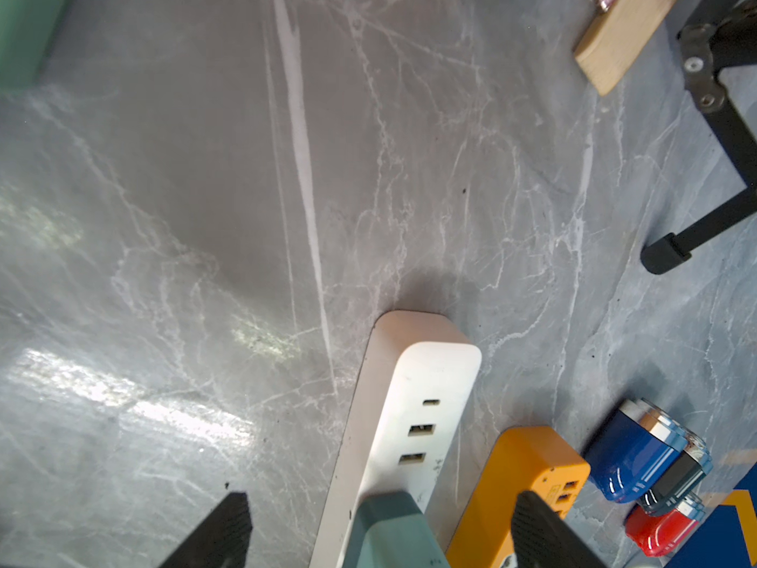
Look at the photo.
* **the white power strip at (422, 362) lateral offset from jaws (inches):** right 0.6
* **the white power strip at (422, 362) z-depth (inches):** 5.3
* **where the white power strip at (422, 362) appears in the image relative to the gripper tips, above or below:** above
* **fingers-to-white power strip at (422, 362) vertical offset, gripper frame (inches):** up 0.4
